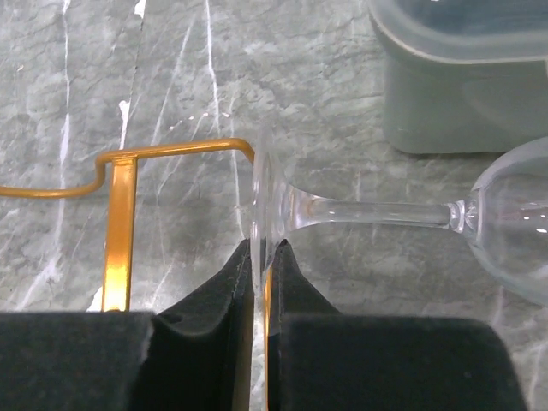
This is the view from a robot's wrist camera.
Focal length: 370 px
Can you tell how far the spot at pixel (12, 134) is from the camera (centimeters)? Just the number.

24.0

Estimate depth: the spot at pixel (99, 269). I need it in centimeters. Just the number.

20.8

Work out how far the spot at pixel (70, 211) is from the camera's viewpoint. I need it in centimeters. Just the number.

22.0

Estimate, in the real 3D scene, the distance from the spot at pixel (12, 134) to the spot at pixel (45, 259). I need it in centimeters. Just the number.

9.0

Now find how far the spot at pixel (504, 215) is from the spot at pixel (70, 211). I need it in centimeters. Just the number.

23.4

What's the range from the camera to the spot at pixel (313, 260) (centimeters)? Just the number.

18.9

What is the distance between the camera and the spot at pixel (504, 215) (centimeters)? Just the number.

17.3

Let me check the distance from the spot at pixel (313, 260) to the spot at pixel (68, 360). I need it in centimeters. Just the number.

16.3

